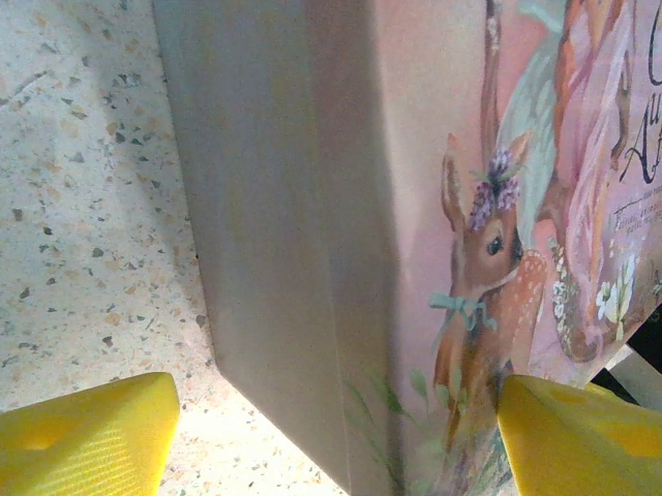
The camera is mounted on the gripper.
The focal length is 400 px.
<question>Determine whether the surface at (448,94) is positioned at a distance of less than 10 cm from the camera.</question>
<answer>yes</answer>
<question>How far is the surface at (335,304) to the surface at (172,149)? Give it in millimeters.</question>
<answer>The distance is about 77 mm.</answer>
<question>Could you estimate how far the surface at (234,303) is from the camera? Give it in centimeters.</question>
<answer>The surface at (234,303) sits about 11.4 cm away.</answer>
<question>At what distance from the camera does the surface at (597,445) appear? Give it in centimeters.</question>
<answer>6.1 cm from the camera.</answer>
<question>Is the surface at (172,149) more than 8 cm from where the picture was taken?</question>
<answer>yes</answer>
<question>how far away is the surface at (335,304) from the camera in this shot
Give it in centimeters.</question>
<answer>It's roughly 7.4 cm from the lens.</answer>
